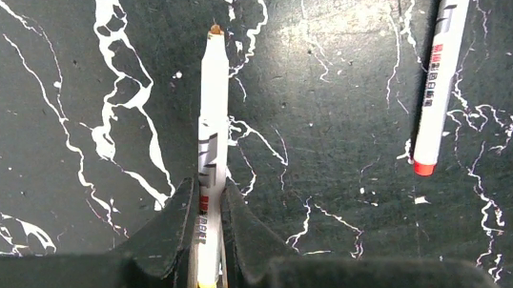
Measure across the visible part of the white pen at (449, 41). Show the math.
Physical size: about 1.1 cm
Edge pixels: (434, 38), (460, 43)
Size in the image = sqrt((460 - 434)^2 + (43 - 38)^2) = 26 px
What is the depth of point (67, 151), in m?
0.205
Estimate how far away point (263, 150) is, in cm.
19.7
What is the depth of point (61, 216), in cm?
22.9
